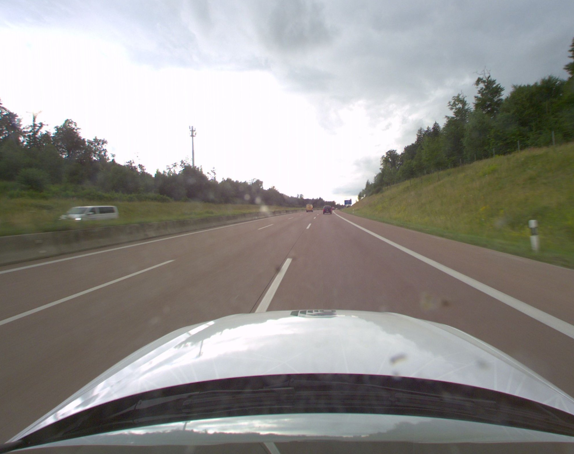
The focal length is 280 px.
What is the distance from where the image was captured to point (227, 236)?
15364mm

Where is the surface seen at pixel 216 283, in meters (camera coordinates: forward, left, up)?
(5.85, 1.39, -1.10)

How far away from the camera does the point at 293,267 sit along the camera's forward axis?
23.4ft

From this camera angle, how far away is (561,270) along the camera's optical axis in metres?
5.87

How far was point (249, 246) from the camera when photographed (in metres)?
11.3

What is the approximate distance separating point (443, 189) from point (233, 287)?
31166 mm

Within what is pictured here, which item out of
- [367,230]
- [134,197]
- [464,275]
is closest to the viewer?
[464,275]

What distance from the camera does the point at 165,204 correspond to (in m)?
70.4

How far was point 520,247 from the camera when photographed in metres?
8.26

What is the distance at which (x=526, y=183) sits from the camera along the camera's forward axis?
17.4 meters

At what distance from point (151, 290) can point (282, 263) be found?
3130 millimetres

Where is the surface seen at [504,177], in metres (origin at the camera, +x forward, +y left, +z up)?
(21.88, -18.48, 4.14)

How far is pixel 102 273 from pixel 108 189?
77.7 metres

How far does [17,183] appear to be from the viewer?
170ft

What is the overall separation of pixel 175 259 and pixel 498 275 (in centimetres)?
853

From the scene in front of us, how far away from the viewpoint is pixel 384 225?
21233 mm

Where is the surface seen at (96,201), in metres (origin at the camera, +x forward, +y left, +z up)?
(54.12, 34.75, 4.88)

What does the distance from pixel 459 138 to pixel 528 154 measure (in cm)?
3759

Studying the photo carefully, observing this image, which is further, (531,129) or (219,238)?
(531,129)

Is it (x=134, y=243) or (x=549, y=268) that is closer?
(x=549, y=268)

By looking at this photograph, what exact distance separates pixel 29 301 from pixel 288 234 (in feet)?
38.3

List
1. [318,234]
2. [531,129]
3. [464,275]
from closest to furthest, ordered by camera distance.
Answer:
[464,275] < [318,234] < [531,129]

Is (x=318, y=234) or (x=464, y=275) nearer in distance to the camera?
(x=464, y=275)
